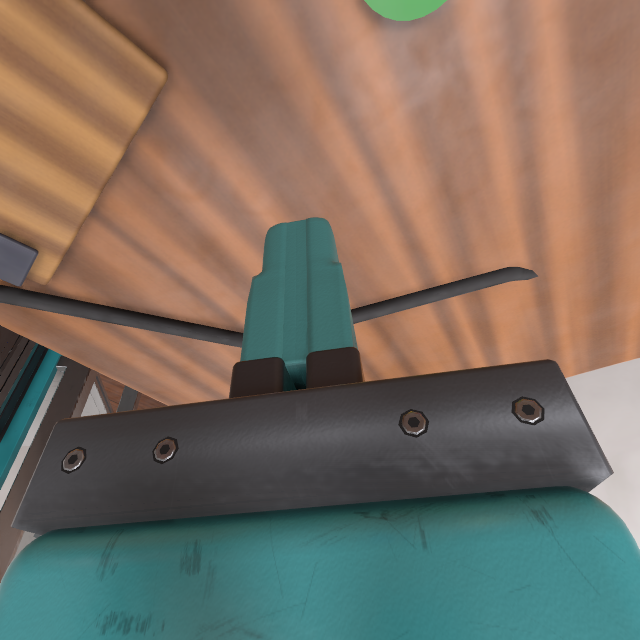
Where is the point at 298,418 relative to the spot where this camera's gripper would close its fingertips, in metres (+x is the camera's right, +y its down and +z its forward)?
(0.000, 0.036, -0.064)

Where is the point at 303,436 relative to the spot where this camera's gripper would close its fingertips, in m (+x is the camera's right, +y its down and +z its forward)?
(0.001, 0.038, -0.066)

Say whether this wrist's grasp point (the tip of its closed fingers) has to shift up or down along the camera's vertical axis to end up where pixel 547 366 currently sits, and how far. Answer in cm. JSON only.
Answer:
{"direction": "down", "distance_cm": 2.7}

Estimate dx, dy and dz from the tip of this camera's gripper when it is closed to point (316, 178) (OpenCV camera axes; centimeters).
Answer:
(0.1, -8.0, 13.5)

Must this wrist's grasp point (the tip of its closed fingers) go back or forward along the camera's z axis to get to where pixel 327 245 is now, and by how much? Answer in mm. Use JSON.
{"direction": "back", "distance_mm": 25}

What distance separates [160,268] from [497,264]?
11.49 inches

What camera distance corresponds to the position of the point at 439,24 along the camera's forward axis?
0.655ft

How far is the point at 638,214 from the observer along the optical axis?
0.30 metres

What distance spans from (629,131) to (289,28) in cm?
22.5

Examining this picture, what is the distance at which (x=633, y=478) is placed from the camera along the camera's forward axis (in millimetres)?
1510

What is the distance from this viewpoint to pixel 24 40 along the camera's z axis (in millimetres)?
192

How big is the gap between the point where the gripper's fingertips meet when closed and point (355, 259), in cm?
19.9

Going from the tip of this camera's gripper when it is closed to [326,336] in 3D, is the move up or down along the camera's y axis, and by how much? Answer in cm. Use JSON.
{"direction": "down", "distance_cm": 2.2}

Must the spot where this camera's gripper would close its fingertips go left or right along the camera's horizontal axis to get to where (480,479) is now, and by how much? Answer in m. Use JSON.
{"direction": "right", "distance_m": 0.027}

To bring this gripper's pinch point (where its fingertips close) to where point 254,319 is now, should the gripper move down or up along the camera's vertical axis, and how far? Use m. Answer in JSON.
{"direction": "down", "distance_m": 0.019}

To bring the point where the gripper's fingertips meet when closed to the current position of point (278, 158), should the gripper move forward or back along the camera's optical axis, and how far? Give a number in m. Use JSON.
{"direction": "forward", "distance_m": 0.123}

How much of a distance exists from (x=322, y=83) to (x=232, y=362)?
304 mm

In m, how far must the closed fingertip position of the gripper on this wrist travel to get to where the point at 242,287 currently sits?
0.22

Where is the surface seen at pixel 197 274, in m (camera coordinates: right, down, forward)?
(-0.106, -0.040, 0.330)

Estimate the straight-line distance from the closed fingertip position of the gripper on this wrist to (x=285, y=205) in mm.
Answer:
165
